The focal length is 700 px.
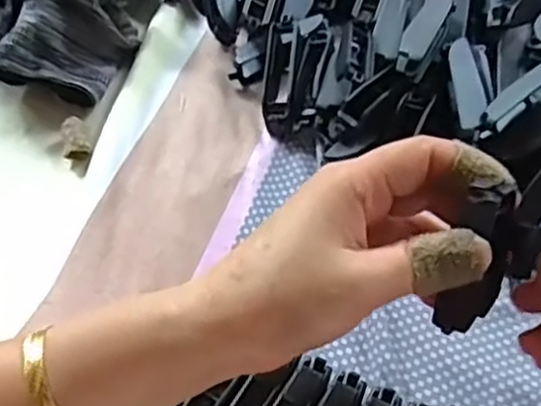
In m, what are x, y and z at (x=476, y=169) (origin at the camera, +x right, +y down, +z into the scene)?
(0.076, -0.011, 0.261)

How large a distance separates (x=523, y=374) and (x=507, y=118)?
0.485 feet

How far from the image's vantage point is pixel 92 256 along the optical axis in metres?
0.382

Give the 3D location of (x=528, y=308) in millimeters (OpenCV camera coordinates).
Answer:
(102, 42, 272)

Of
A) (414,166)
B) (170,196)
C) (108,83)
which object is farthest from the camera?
(108,83)

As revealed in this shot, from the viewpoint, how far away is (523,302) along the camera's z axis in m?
0.273

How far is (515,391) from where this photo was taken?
1.096ft

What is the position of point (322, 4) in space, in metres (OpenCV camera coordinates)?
(0.036, -0.134, 0.500)

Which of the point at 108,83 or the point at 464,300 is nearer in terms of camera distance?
the point at 464,300

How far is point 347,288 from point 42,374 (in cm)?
11.8

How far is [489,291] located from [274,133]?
0.200m

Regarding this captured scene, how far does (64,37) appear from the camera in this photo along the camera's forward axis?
0.459m

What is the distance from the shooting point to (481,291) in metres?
0.275

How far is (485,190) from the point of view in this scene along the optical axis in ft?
0.823

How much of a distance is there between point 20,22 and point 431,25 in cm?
25.0

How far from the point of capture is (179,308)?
24.8cm

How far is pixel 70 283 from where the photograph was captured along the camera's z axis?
0.373 metres

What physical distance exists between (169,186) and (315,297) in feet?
0.639

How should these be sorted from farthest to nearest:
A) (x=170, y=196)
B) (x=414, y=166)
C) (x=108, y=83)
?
1. (x=108, y=83)
2. (x=170, y=196)
3. (x=414, y=166)

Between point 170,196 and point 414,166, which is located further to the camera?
point 170,196

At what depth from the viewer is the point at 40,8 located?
45.2cm

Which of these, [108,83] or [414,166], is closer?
[414,166]
